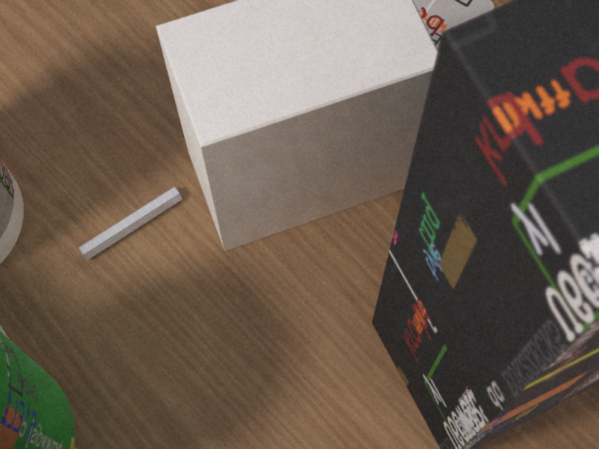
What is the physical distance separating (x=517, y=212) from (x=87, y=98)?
0.907 feet

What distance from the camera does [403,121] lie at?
0.347 metres

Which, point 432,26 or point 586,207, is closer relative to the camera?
point 586,207

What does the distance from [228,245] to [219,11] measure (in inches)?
4.18

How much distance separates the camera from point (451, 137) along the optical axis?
0.211 m

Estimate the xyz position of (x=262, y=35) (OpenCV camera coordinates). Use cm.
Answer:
(-1.2, -6.3, 32.3)

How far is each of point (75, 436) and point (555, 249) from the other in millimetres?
241

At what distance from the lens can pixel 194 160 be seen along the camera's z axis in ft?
1.274

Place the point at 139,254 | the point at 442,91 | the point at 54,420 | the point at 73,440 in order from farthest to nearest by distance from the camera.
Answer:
the point at 139,254, the point at 73,440, the point at 54,420, the point at 442,91

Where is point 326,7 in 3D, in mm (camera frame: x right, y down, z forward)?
(9, -73, 327)

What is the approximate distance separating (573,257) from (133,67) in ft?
0.965

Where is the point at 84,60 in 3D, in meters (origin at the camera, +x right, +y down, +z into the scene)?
(-0.097, -0.074, 0.435)

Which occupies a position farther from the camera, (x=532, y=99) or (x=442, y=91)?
(x=442, y=91)

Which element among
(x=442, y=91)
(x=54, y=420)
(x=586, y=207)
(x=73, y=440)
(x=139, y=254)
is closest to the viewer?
(x=586, y=207)

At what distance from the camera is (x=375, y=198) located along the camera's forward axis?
1.340 ft

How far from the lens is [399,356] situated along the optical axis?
367 millimetres

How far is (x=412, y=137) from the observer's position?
0.363 m

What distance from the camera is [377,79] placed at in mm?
317

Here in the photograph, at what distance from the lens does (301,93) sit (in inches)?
12.39

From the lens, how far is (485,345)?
255mm

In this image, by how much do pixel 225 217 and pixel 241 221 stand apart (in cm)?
1.1

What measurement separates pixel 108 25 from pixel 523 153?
302 mm
